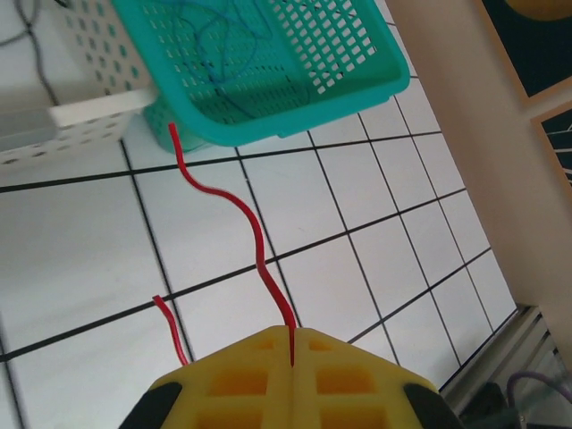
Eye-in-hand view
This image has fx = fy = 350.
* **camera depth of point (324, 59):** 0.385 metres.
* **d(point (294, 129), point (481, 376)):** 0.406 metres.
* **depth reading for point (357, 38):** 0.358 metres.
* **farther object (point (50, 169) | point (252, 46)):** Point (252, 46).
* **nearer item, point (424, 51) vs point (294, 129):** Point (294, 129).
* **point (481, 376) range from camera:** 0.438 metres.
